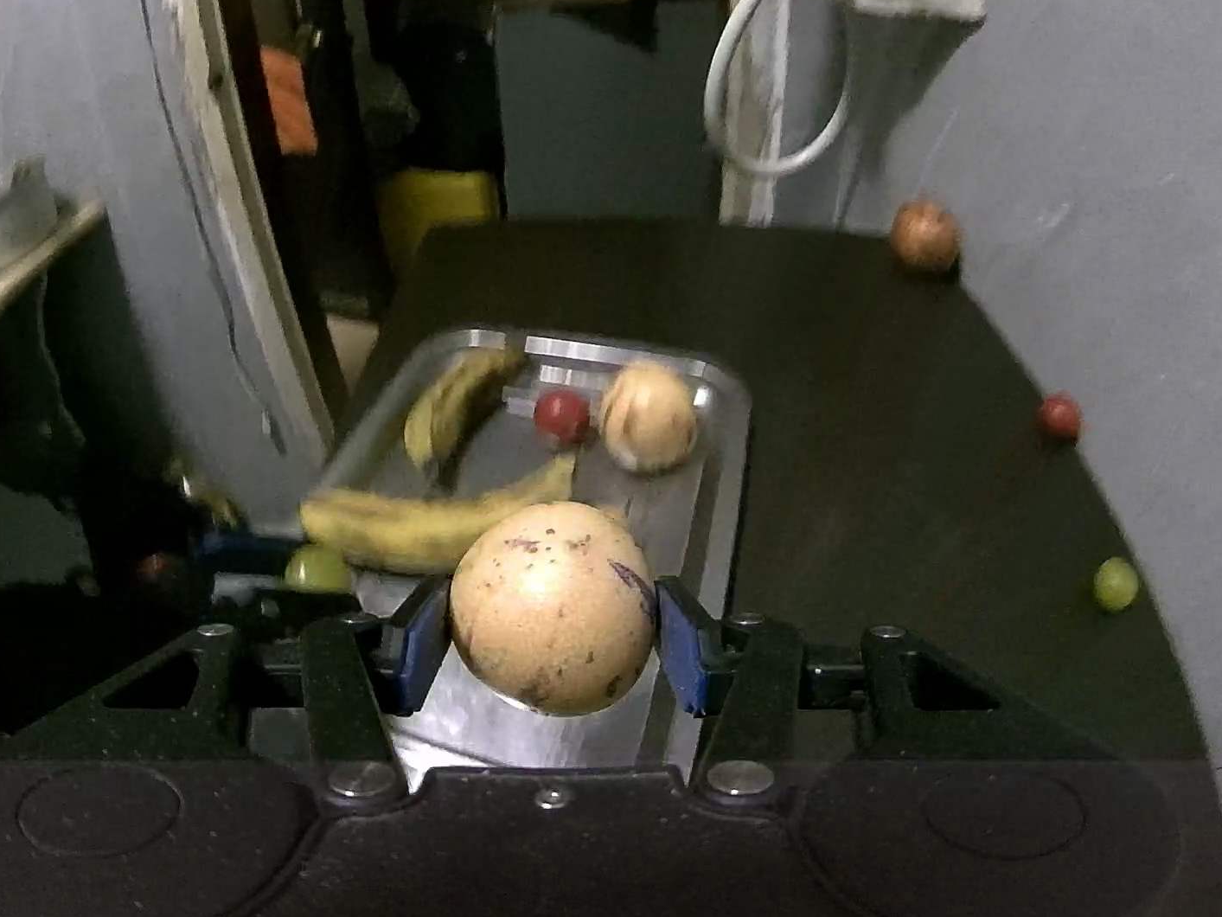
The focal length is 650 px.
<question>Tell me the move, in the camera's own directions (left/right, up/down, forward/back), that brings the pale round fruit at [552, 599] to where the reddish round fruit at [561, 412] is.
(A) 0.4 cm right / 4.4 cm up / 21.6 cm forward (B) 0.4 cm right / 4.4 cm down / 21.6 cm forward</question>
<answer>(A)</answer>
<question>In the robot's view, is the pale round fruit at [552, 599] narrower than 7 cm?
(A) No (B) Yes</question>
<answer>(B)</answer>
<question>Toward the pale round fruit at [552, 599]: does the metal tray at [681, 517] go closer to the camera or farther from the camera?
(A) closer (B) farther</question>
<answer>(A)</answer>
